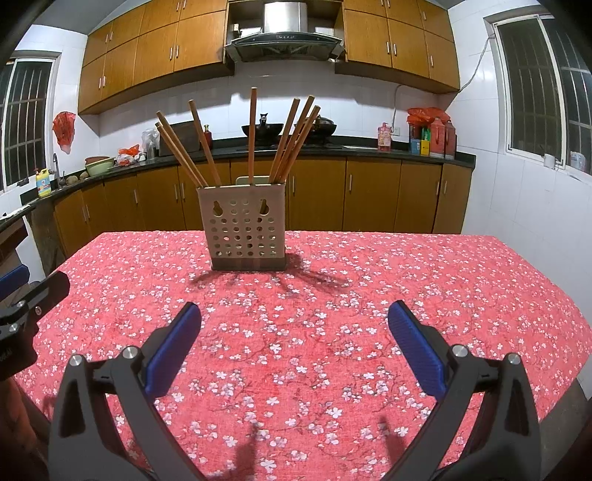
which nearer the surface at column 125, row 128 vs the surface at column 414, row 397: The surface at column 414, row 397.
which nearer the surface at column 375, row 225 vs the surface at column 399, row 282: The surface at column 399, row 282.
which nearer the surface at column 225, row 289 vs the surface at column 178, row 184: The surface at column 225, row 289.
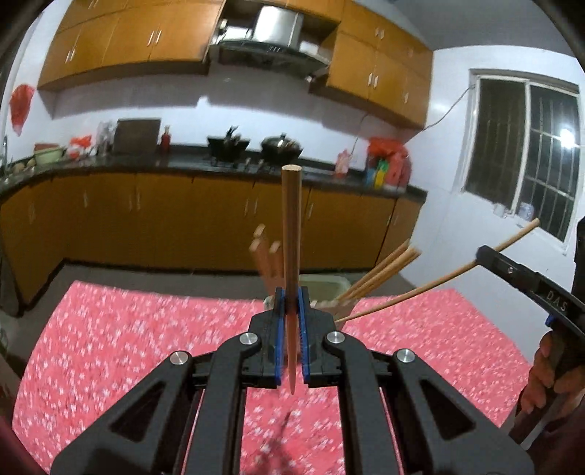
which nearer the surface at column 231, row 50 vs the surface at column 249, row 375: The surface at column 249, row 375.
which nearer the surface at column 140, row 173 vs the surface at column 318, row 45: The surface at column 140, row 173.
which nearer the surface at column 308, row 99 vs the surface at column 181, row 281: The surface at column 181, row 281.
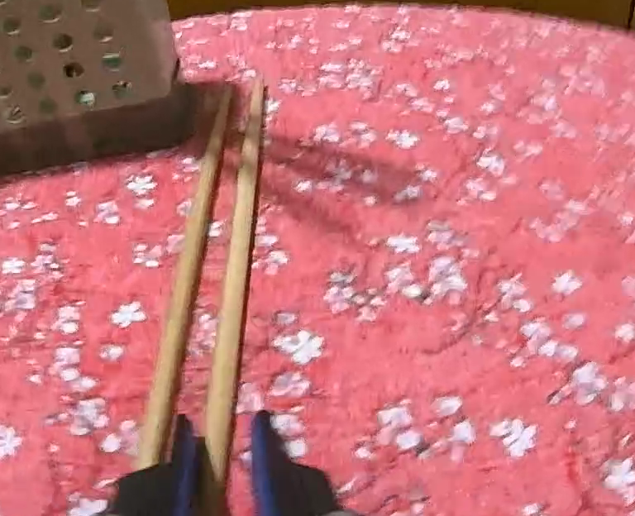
which nearer the surface at column 217, row 245 vs the surface at column 155, row 413: The surface at column 155, row 413.
which nearer the surface at column 126, row 308 vs the surface at column 438, row 394: The surface at column 438, row 394.
